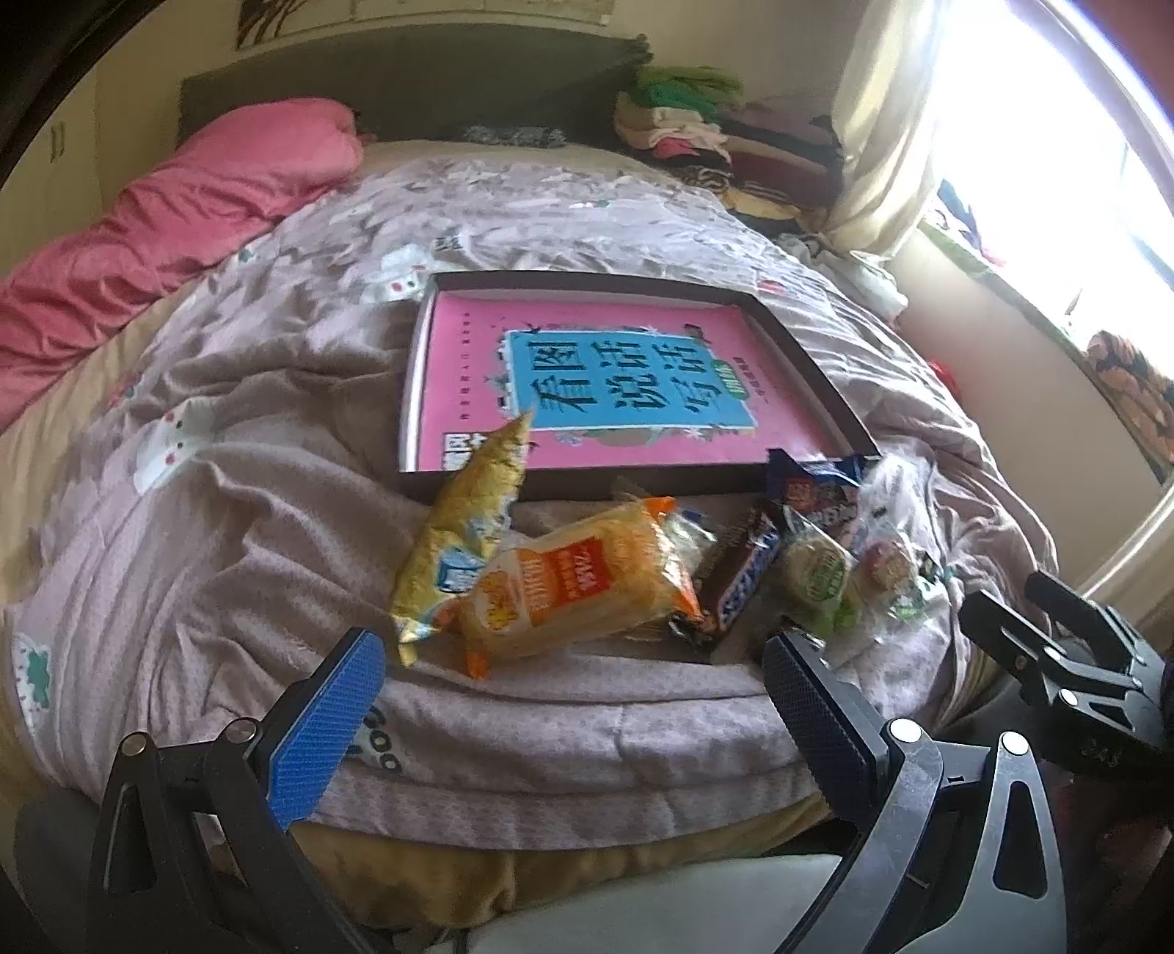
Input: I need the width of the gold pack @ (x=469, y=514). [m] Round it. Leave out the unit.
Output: 0.03
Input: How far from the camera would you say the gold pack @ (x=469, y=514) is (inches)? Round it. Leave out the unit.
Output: 7
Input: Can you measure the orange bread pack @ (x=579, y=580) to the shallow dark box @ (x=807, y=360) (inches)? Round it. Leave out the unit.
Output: 11
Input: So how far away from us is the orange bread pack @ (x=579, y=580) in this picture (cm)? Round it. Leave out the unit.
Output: 17
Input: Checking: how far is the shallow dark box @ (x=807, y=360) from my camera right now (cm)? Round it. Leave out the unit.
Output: 33
